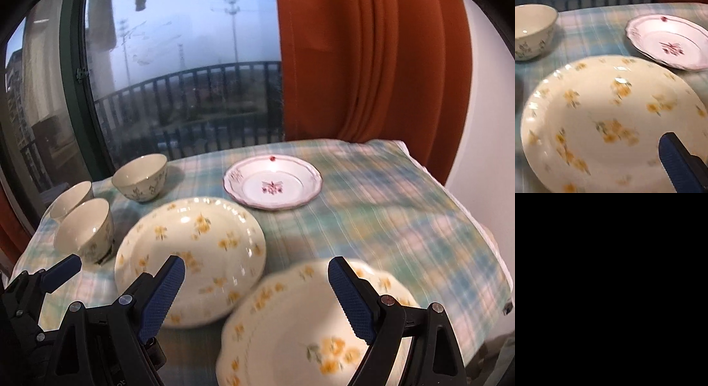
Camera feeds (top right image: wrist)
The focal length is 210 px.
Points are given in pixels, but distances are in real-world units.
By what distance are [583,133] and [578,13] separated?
298mm

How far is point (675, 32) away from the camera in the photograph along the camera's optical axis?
1.278 feet

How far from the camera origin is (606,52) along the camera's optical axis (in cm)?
34.5

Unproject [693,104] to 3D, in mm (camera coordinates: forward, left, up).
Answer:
(232, -98, -11)

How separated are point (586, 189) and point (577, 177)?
1.4cm

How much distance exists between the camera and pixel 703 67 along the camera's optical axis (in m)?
0.30

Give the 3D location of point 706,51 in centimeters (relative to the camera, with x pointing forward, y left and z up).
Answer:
(34.1, -17.6, 7.8)

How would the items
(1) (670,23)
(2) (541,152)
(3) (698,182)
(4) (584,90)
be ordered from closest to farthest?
(3) (698,182), (2) (541,152), (4) (584,90), (1) (670,23)

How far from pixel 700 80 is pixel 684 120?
0.385 feet

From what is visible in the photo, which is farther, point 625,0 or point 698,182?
point 625,0

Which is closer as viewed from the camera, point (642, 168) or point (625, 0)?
point (642, 168)

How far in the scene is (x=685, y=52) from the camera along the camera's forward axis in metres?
0.35

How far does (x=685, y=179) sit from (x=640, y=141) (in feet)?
0.47

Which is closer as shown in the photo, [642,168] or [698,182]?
[698,182]

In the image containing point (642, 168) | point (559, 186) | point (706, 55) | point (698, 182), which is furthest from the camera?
point (706, 55)

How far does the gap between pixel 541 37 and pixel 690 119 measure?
223 millimetres

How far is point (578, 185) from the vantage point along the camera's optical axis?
16.0 cm

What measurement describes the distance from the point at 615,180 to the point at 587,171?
0.03 meters

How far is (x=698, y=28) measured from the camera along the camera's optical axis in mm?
371

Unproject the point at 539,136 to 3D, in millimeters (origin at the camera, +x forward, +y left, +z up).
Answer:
(190, 69, -40)

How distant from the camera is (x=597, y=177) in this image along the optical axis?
0.18m

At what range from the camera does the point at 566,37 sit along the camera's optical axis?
37.1cm

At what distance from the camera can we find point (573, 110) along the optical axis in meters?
0.24
